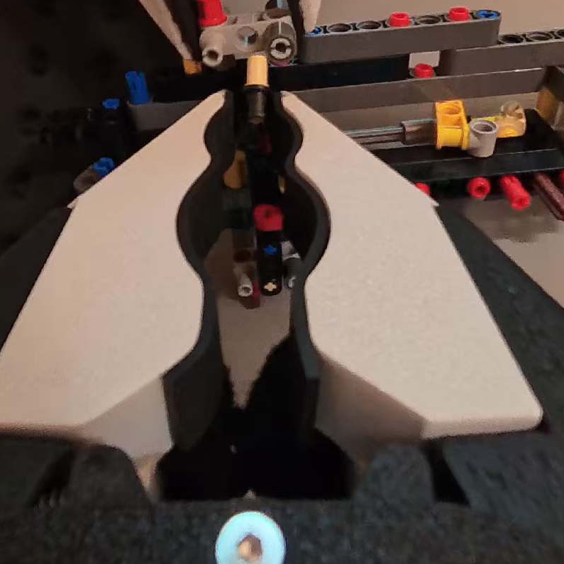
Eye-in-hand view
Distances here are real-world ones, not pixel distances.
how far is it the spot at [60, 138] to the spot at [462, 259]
14.2 cm.

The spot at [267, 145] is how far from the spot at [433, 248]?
6.5 cm.

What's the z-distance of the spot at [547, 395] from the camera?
7.2 cm.

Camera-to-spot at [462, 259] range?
8.7 cm.

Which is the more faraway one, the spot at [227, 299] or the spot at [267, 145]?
The spot at [227, 299].

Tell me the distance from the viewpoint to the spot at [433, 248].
8.9 cm.

